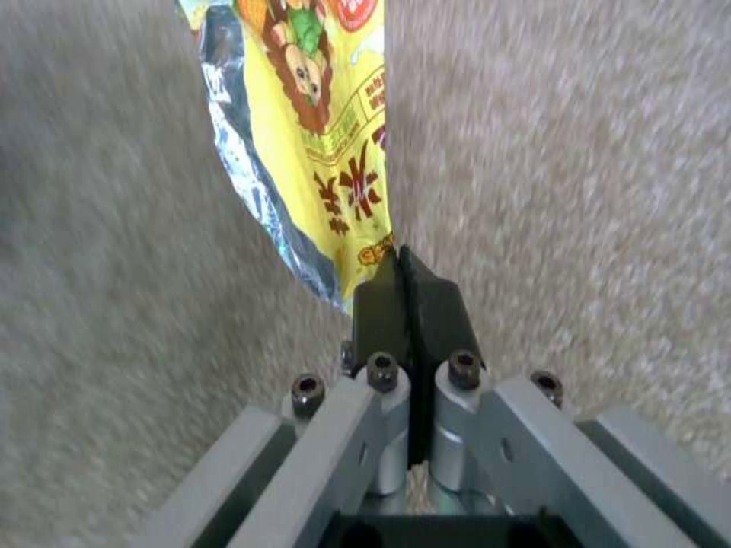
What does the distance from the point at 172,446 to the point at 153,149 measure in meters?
0.110

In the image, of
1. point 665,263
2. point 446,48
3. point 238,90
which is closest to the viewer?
point 238,90

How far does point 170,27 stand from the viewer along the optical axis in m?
0.207

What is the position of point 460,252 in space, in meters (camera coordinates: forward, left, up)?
(0.162, -0.041, 0.006)

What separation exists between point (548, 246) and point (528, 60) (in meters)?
0.081

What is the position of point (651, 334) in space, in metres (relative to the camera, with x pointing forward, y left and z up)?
(0.150, -0.117, -0.020)

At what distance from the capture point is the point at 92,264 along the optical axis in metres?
0.167

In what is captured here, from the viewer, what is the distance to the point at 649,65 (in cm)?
18.9

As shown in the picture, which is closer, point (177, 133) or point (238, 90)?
point (238, 90)

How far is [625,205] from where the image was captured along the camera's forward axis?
167 mm

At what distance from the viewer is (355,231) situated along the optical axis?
5.27 inches

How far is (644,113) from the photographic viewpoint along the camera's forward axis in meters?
0.181

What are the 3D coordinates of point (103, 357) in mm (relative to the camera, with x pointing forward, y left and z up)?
(155, 112, -28)

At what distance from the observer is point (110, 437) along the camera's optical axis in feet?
0.480

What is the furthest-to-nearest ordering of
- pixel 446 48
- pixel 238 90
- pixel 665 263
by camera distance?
1. pixel 446 48
2. pixel 665 263
3. pixel 238 90

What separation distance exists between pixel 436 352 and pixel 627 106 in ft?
0.527

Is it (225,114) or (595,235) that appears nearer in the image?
(225,114)

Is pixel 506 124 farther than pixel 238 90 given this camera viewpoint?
Yes

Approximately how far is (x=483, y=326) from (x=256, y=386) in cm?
9.5

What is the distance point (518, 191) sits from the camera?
0.170 m

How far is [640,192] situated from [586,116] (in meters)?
0.037

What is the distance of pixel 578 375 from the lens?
14.6cm

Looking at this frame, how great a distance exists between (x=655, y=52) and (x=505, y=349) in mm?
151
